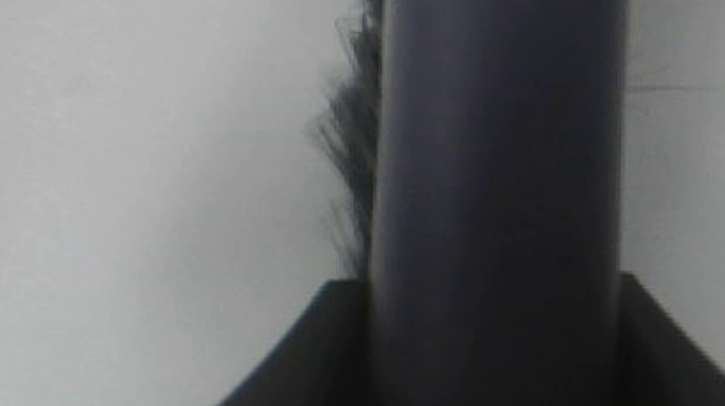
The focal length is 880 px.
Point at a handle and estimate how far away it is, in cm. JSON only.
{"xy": [500, 74], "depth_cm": 10.4}
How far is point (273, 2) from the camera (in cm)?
17.9
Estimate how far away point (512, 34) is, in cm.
10.5
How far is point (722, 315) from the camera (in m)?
0.206
